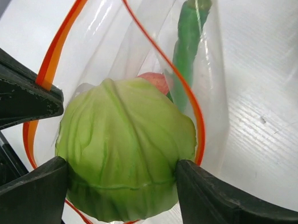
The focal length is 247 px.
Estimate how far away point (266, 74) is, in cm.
28.3
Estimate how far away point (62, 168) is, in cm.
12.8
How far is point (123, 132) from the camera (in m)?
0.131
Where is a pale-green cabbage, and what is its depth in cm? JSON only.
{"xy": [126, 146], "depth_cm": 12.9}
